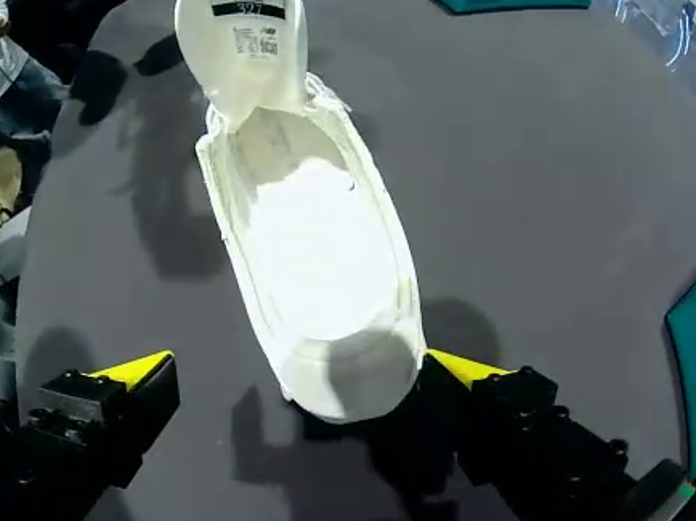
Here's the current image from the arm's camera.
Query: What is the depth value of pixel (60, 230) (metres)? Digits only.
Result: 0.278
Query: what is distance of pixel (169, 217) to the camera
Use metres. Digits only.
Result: 0.264
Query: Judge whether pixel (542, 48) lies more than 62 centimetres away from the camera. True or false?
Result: false
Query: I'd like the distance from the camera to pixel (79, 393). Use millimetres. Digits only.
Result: 59
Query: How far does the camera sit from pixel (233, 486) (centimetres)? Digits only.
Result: 18.4
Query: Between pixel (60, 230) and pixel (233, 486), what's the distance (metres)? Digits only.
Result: 0.321
